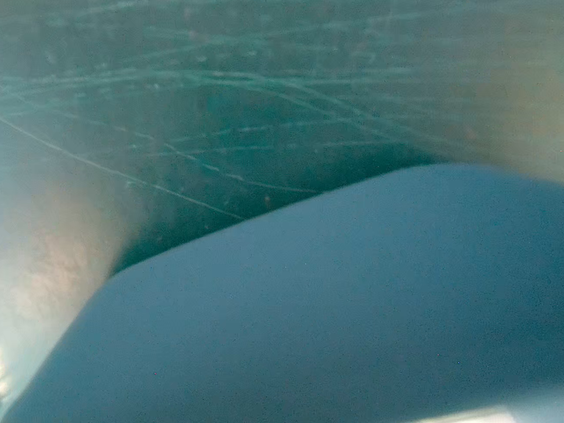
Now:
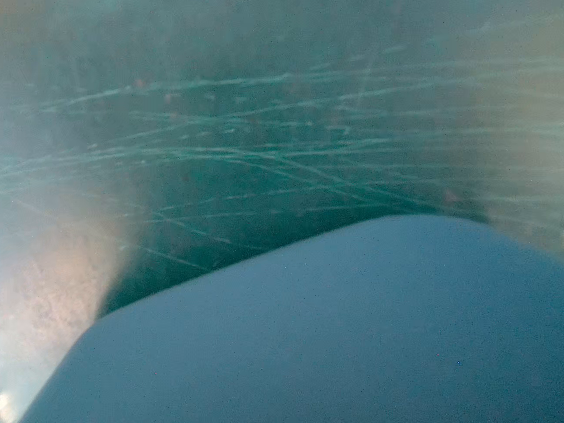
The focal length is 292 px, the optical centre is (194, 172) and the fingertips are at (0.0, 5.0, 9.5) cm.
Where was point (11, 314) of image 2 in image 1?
[4, 257]
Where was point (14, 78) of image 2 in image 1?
out of view
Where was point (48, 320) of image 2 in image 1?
[44, 264]
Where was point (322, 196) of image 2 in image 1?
[341, 130]
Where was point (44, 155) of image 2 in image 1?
[47, 75]
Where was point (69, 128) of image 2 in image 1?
[77, 45]
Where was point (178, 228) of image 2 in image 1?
[190, 163]
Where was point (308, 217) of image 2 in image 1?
[325, 153]
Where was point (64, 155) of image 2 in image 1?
[70, 76]
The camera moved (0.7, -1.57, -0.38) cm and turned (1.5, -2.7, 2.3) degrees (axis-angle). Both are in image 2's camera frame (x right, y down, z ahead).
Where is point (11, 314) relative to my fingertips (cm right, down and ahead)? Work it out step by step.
Match in image 1: (4, 257)
Lens distortion: small, but non-square pixels can throw off triangulation
Depth ≈ 10.4 cm
Right of the camera ≈ -6.5 cm
Down from the camera ≈ 4.7 cm
From the fingertips = (right, down, depth) − fingertips = (-6.5, 4.7, 10.4) − (0.0, 5.0, 9.5) = (-6.5, -0.3, 0.9) cm
Between the fingers? no
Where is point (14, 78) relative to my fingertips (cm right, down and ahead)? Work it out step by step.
Match in image 1: out of view, so can't triangulate
Depth ≈ 7.6 cm
Right of the camera ≈ -4.7 cm
Down from the camera ≈ -2.3 cm
From the fingertips = (right, down, depth) − fingertips = (-4.7, -2.3, 7.6) − (0.0, 5.0, 9.5) = (-4.7, -7.3, -1.9) cm
Between the fingers? no
